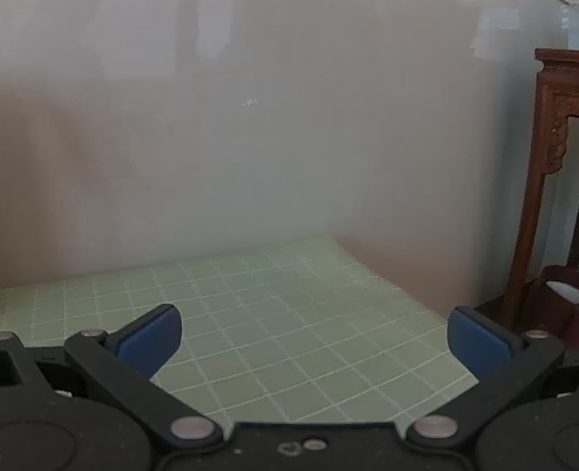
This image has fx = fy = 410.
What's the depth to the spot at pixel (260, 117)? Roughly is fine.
Roughly 52 centimeters
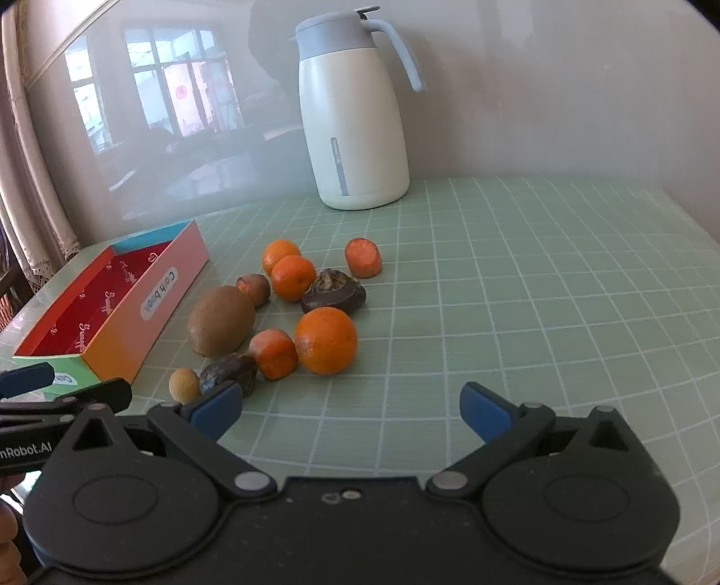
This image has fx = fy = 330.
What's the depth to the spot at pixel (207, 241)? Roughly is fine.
Roughly 44 centimeters
